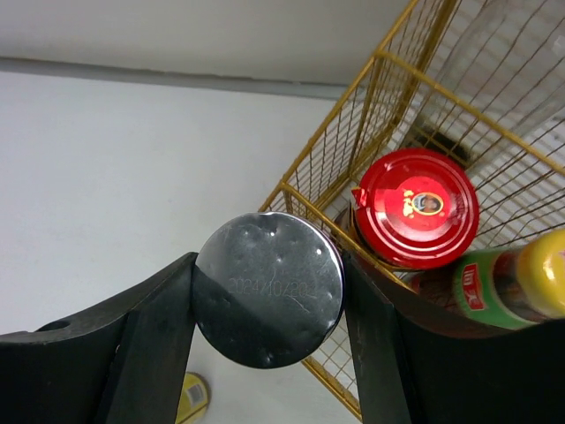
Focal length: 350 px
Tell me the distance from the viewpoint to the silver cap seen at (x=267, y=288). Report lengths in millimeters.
From the viewpoint of this photo, the silver cap seen at (x=267, y=288) is 123mm away.
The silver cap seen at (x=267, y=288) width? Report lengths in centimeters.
To grasp the silver cap seen at (x=267, y=288), the gripper must open about 5.5cm.
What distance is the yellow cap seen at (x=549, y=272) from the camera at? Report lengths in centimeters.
The estimated depth of the yellow cap seen at (x=549, y=272) from the camera is 12.0cm.
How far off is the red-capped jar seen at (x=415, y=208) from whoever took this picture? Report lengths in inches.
The z-distance from the camera to the red-capped jar seen at (x=415, y=208) is 7.1in.
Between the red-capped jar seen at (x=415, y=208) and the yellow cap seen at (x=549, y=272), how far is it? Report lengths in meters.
Measured in 3D, the distance from the yellow cap seen at (x=549, y=272) to the red-capped jar seen at (x=415, y=208) is 0.070m.
